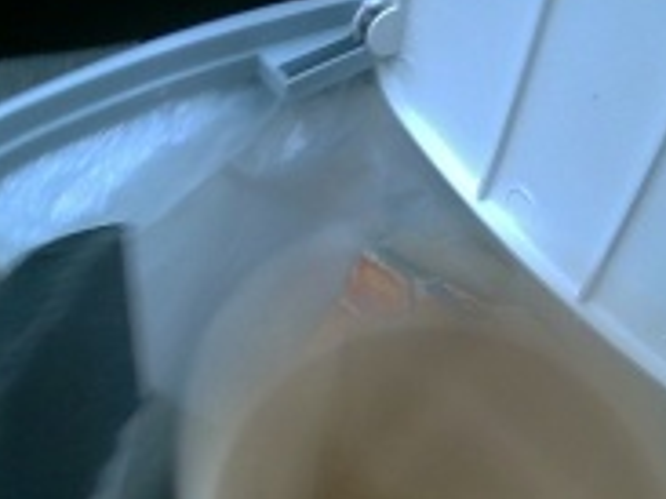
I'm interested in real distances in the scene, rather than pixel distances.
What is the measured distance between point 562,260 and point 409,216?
0.252 feet

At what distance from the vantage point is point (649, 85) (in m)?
0.131

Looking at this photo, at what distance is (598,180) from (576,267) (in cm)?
2.2

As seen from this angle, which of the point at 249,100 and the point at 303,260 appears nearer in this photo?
the point at 249,100

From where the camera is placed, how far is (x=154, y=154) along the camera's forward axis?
189mm

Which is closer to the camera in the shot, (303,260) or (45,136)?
(45,136)

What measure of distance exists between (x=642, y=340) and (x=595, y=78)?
0.170ft

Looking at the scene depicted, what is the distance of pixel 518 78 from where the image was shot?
6.10 inches

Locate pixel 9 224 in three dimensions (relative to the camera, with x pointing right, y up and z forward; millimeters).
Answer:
(-70, 6, 176)

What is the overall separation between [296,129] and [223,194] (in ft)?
0.084

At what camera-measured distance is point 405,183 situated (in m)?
0.233

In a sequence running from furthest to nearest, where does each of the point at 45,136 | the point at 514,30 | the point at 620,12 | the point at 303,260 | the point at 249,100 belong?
the point at 303,260 > the point at 249,100 > the point at 45,136 > the point at 514,30 > the point at 620,12

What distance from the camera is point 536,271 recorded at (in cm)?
16.9

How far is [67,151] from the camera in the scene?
18.1 cm

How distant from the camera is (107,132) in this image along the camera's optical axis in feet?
0.607

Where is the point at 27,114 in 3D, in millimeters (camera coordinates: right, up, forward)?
(-67, 30, 175)

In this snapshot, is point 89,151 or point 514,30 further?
point 89,151

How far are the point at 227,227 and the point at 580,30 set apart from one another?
0.107 metres

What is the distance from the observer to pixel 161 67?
18.8 centimetres

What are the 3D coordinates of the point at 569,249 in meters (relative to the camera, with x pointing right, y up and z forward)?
(0.049, 0.000, 0.161)

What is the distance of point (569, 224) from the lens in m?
0.158

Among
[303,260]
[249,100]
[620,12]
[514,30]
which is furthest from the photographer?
[303,260]
